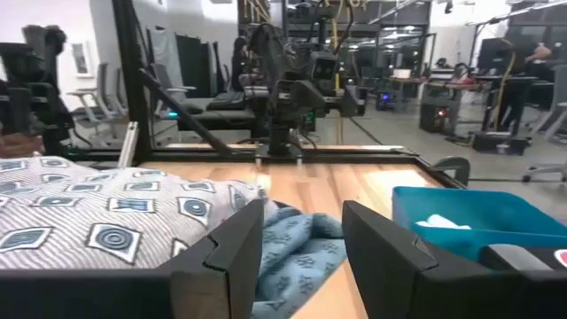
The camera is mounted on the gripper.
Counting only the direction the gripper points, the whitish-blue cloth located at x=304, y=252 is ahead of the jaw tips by 3.3 centimeters.
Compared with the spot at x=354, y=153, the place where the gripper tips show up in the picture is lower.
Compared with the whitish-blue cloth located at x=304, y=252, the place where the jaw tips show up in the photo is higher.
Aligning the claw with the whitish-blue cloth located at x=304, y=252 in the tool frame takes 0.2 centimeters right and 4.5 centimeters down.
